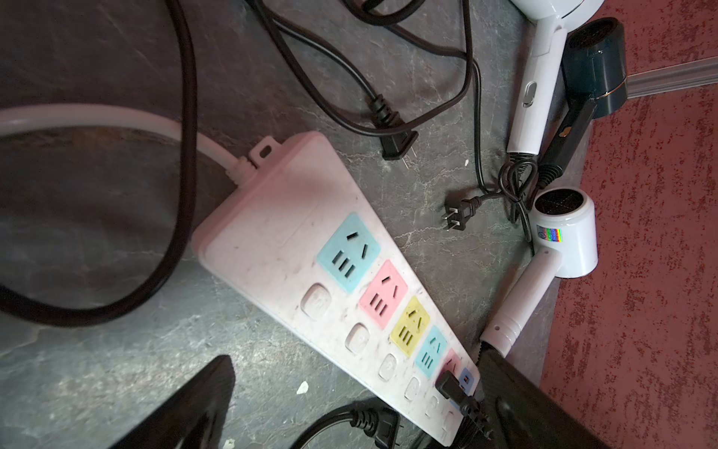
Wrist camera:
- How far is the power strip seen at (295, 240) displaced sideways from the gripper fingers in m? Positive means right.
= -0.030
- how should u move the fingers to reach the black plug seen at (377, 421) (side, height, depth)
Use m. Positive means right and down and forward.
= [+0.017, +0.140, +0.052]
- What forward advance puts the fingertips level with the white blow dryer seen at (562, 214) in m?
= 0.236
- How much left-right adjustment before the fingers are lined up with the white blow dryer seen at (562, 214) in m? Positive means right.
= +0.269
- Distance of the power strip seen at (295, 240) from the lens in m?
= 0.122
